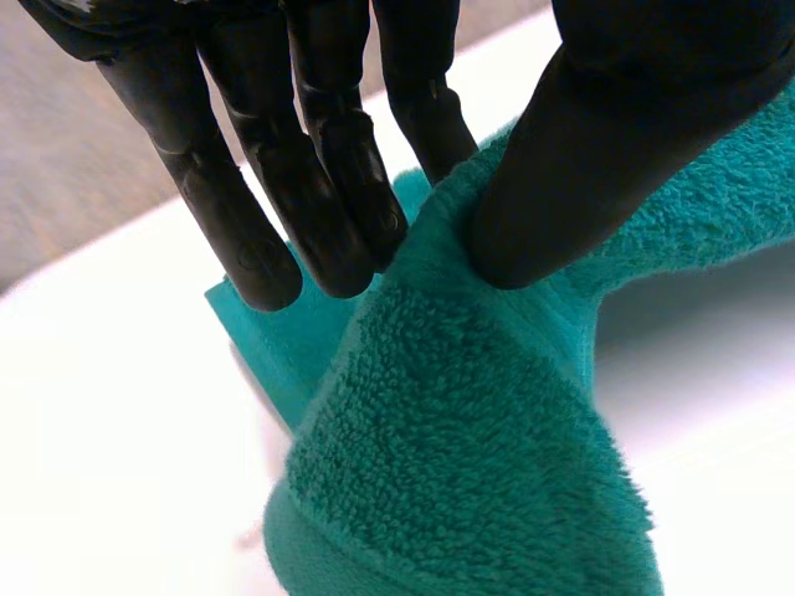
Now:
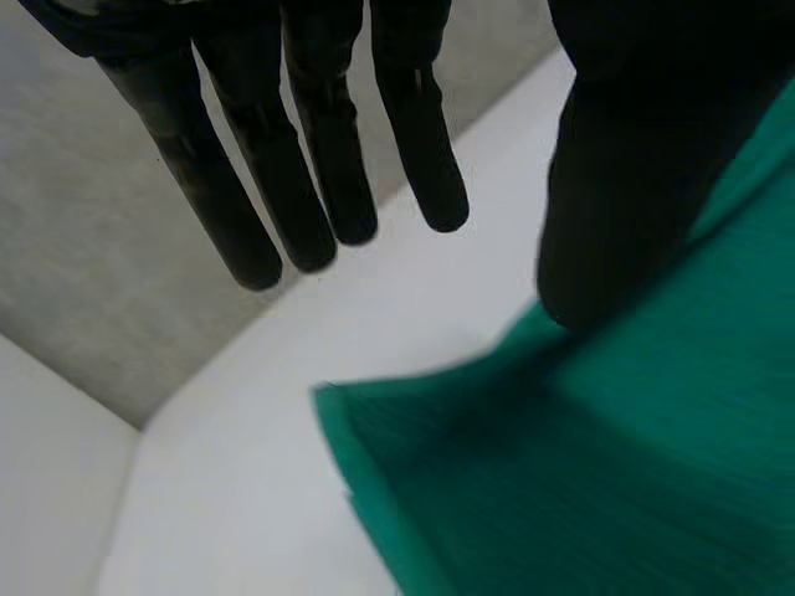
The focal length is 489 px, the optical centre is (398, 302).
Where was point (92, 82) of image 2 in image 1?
out of view
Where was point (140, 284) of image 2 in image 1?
[25, 148]
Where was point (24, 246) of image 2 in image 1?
out of view
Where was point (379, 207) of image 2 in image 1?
hidden
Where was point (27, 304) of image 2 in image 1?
out of view
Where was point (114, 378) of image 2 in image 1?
out of view
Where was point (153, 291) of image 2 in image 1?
[38, 158]
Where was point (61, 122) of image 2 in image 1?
out of view
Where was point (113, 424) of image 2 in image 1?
out of view
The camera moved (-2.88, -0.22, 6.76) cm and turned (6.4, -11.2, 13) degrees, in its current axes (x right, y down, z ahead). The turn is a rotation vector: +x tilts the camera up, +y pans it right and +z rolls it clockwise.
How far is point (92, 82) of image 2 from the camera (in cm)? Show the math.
Match in image 1: out of view, so can't triangulate
Depth by eye ~ 52.7 cm
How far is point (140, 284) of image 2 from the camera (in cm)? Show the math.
Match in image 1: (25, 148)
Lens distortion: small
Without the rotation = (25, 148) rotated by (-6.4, 11.2, -13) degrees = (147, 286)
Shift in x = 147 - 140 = 7 px, too small to triangulate
Depth by eye ~ 60.1 cm
